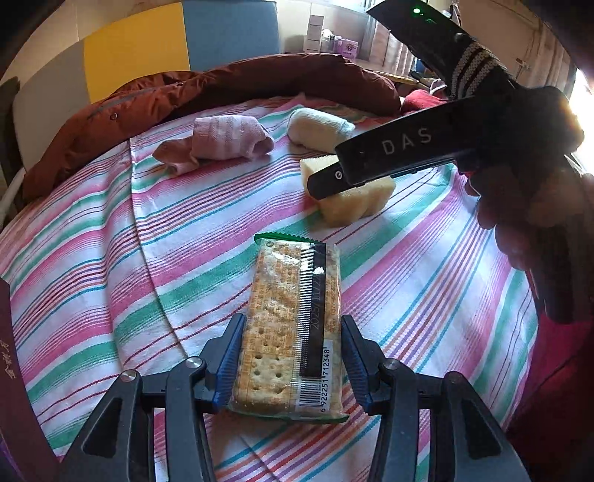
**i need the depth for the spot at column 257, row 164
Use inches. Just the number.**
8.3

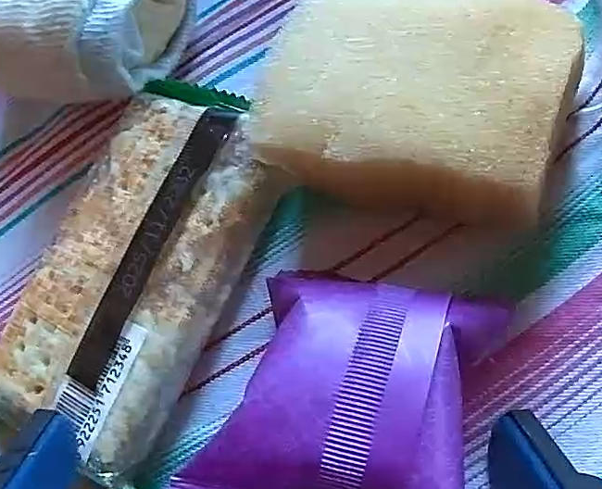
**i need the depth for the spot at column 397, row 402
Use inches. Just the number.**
3.6

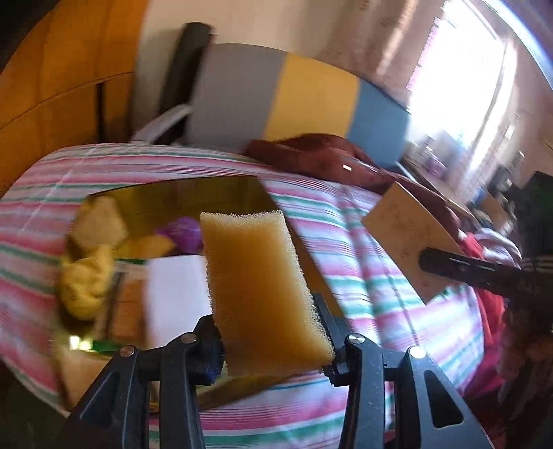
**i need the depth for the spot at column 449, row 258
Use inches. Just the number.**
4.9

